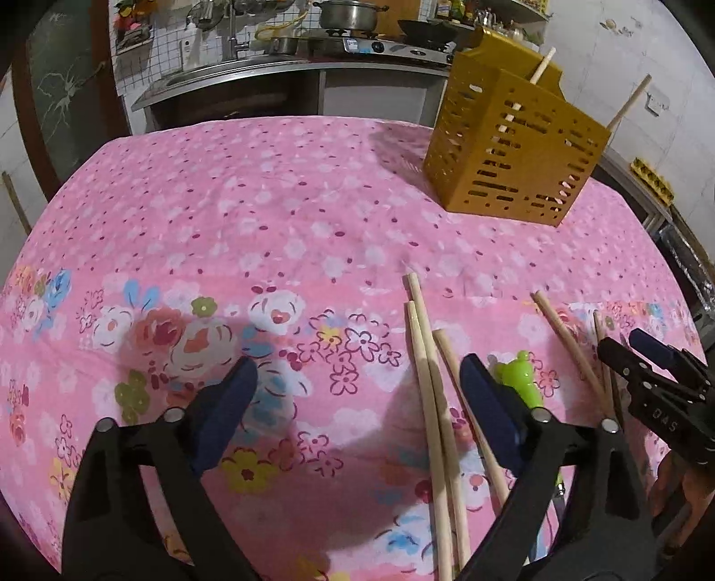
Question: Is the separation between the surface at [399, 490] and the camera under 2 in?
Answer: no

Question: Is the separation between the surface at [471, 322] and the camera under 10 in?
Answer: yes

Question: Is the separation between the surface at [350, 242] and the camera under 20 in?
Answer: yes

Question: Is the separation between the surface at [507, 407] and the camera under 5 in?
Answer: yes

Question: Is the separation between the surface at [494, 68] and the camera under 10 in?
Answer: yes

